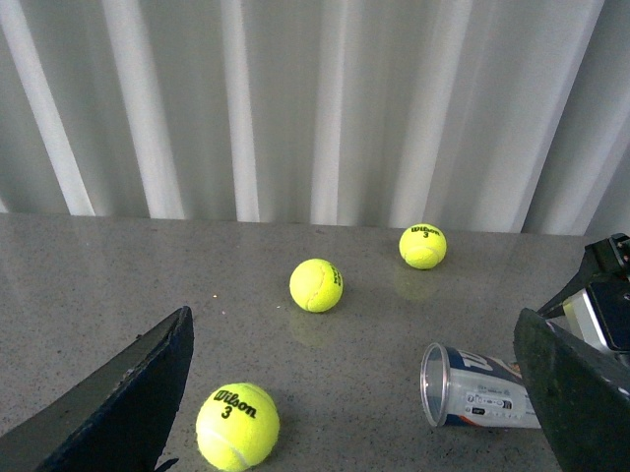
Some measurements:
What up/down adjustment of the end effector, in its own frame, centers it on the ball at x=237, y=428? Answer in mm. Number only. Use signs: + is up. -209
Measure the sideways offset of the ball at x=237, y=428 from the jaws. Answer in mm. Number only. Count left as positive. +69
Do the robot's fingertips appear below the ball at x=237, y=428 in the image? no
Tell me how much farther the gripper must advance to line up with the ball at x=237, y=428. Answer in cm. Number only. 11.4
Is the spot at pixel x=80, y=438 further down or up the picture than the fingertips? down
